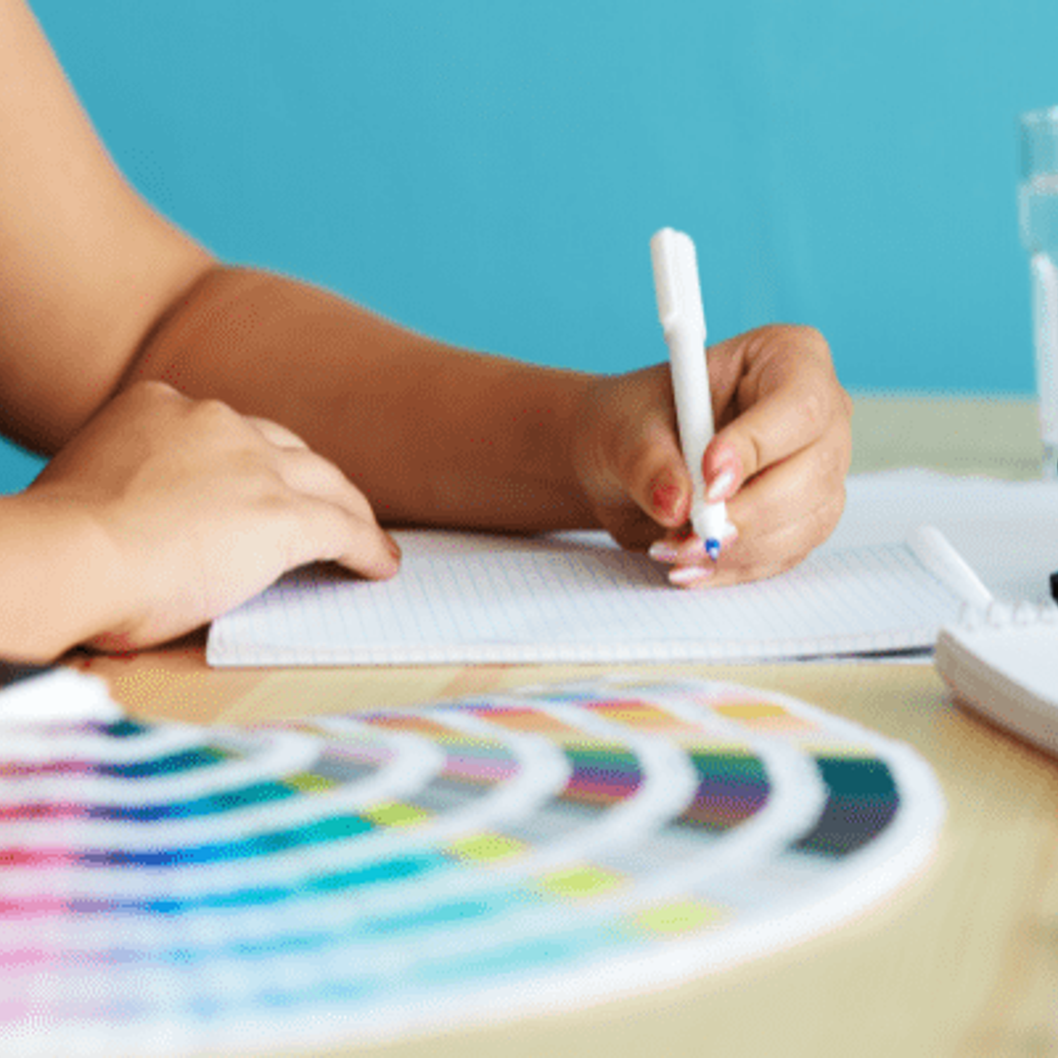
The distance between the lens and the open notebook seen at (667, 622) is 94 centimeters.
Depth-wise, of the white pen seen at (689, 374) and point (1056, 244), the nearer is the white pen seen at (689, 374).
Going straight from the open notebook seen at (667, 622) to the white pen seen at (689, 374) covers 11 centimeters.
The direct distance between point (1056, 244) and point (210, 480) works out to 47 centimeters.
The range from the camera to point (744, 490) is 101 centimeters.
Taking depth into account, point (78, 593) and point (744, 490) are 25 centimeters apart.
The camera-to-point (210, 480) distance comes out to 98 centimeters.
